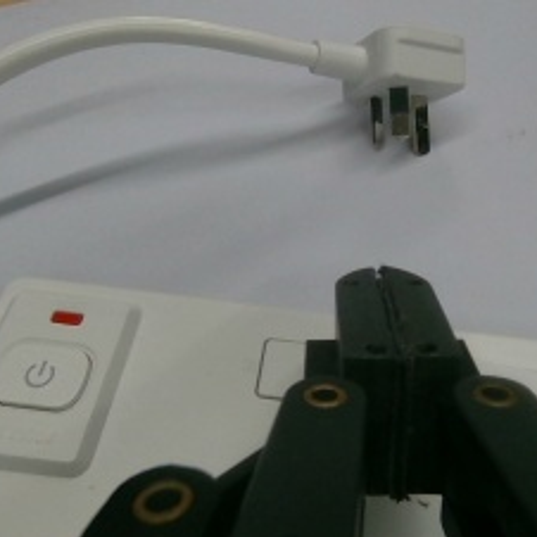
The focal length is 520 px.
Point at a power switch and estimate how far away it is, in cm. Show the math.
Pixel: (43, 369)
Endpoints: (38, 407), (45, 343)
Apparent size = √((45 - 38)² + (407 - 343)²) = 64 px
Physical size ≈ 1.4 cm
Depth = focal length · physical size / apparent size = 520 · 1.4 / 64 = 11.4 cm
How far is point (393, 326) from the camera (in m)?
0.087
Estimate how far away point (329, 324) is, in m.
0.108
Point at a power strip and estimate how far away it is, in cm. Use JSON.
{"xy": [117, 383], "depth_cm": 10.8}
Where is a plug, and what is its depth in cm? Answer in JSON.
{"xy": [400, 67], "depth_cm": 16.5}
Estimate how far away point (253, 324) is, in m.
0.118
